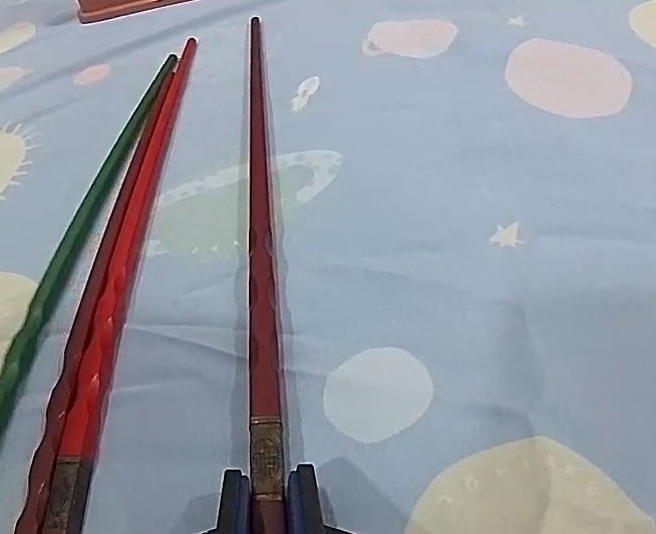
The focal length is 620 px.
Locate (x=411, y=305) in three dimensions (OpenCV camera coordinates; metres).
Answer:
(0.021, 0.009, 0.152)

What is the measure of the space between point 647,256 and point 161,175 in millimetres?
153

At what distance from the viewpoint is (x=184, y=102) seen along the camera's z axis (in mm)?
233

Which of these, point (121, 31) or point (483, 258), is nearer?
point (483, 258)

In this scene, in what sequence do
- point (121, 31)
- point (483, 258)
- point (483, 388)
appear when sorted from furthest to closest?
point (121, 31)
point (483, 258)
point (483, 388)

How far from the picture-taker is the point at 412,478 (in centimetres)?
12.3

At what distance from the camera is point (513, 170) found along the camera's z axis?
0.180m

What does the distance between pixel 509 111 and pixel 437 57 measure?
0.043m

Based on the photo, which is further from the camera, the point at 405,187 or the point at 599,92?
the point at 599,92

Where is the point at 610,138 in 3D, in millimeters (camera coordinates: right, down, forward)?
(92, -44, 186)

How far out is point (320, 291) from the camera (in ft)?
0.524

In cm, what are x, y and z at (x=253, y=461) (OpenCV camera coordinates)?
(-1.6, 4.1, 12.6)

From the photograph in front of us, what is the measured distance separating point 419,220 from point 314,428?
0.067 metres

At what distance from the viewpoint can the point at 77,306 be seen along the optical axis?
170 millimetres

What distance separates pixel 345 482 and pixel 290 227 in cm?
7.8

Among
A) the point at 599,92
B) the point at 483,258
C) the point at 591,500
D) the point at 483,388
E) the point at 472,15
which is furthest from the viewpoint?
the point at 472,15

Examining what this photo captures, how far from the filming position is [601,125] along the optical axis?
190 mm

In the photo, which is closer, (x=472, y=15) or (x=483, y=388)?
(x=483, y=388)

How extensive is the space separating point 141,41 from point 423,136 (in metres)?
0.162

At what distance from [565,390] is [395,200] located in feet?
0.243

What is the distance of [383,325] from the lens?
15.0cm

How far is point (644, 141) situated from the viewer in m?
0.183

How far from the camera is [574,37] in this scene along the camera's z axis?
0.751 ft
